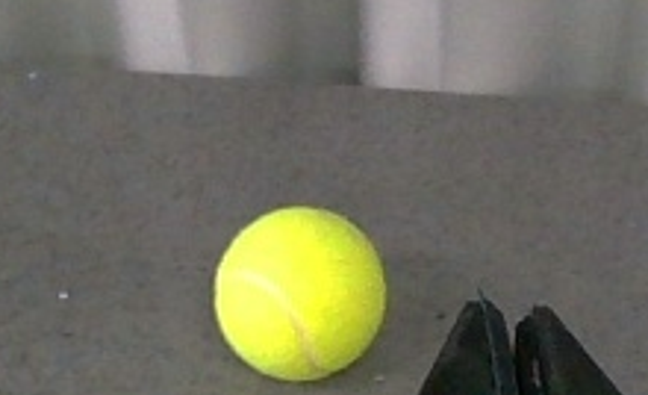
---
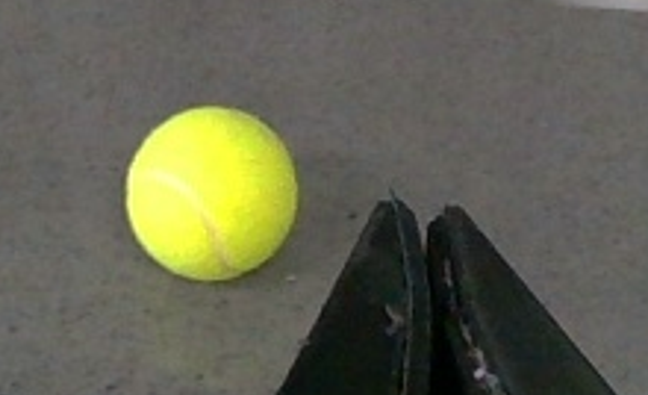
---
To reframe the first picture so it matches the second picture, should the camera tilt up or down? down
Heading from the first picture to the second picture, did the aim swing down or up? down
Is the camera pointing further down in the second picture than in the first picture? yes
